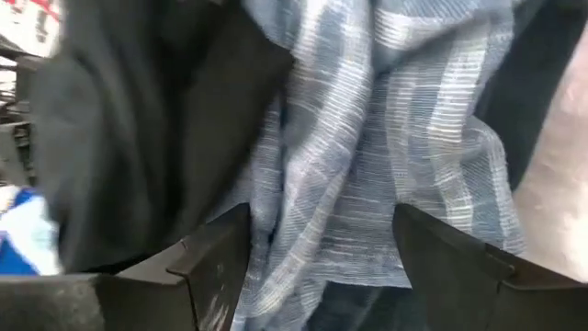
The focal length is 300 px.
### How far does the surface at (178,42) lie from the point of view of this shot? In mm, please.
94

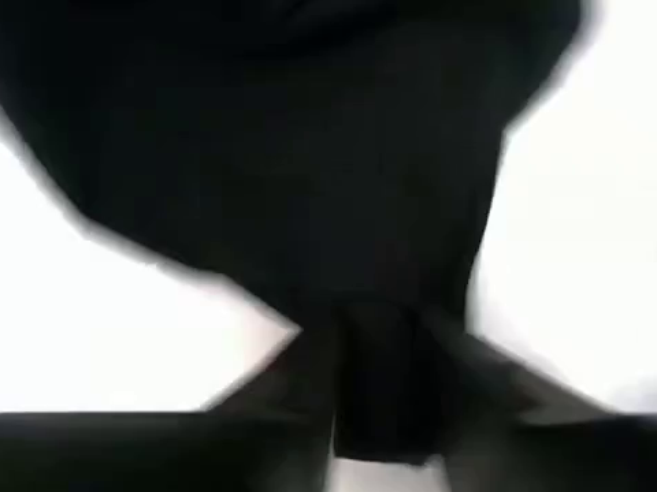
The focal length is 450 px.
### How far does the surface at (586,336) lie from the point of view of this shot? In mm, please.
102

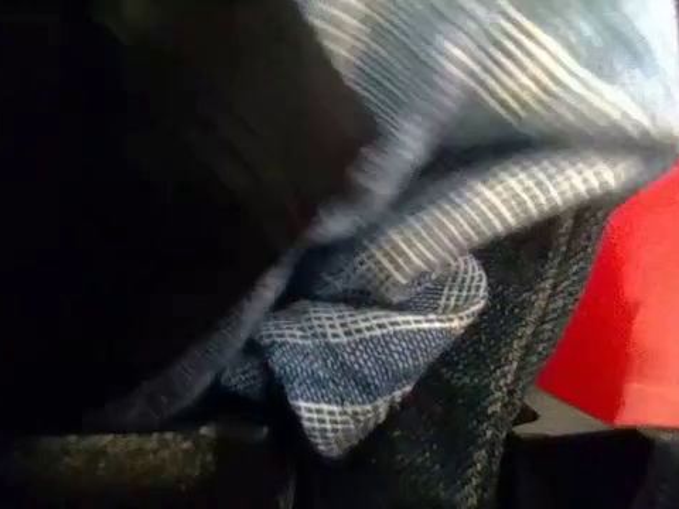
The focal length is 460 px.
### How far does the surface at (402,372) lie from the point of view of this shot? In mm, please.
66

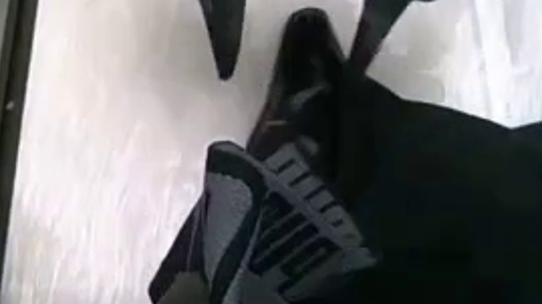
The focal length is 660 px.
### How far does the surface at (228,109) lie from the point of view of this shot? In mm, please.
366

